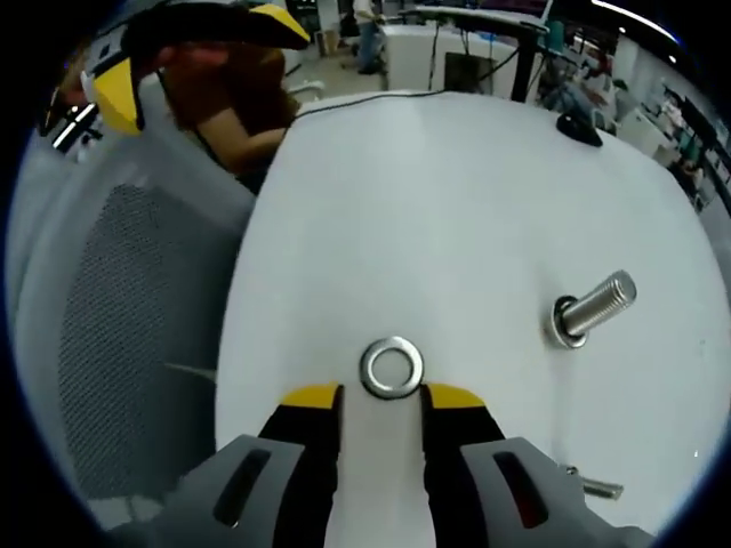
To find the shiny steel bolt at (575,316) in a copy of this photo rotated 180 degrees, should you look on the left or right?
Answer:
Left.
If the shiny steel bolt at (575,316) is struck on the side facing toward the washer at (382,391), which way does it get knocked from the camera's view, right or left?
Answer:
Right.
